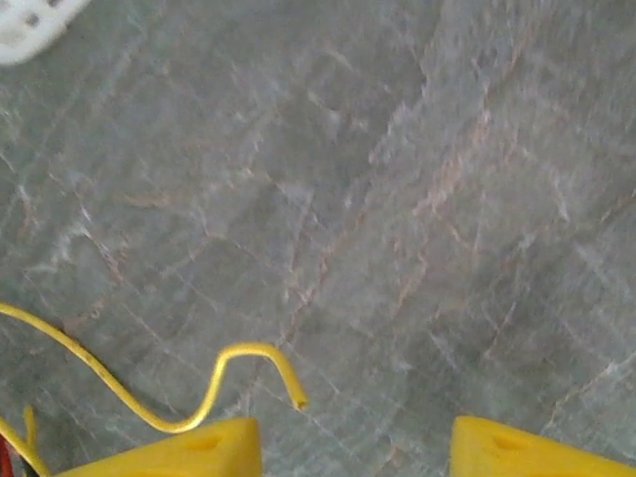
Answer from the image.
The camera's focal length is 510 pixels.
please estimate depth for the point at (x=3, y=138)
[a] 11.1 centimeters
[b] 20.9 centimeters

b

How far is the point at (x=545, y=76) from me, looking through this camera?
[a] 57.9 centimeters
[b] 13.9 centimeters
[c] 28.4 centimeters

b

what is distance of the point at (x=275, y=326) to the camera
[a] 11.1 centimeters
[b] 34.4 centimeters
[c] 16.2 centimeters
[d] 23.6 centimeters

c

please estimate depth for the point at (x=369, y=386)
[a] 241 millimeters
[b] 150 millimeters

b

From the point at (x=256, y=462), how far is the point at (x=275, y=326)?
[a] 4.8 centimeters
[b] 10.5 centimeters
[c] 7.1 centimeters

c

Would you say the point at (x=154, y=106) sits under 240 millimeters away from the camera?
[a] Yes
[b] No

a

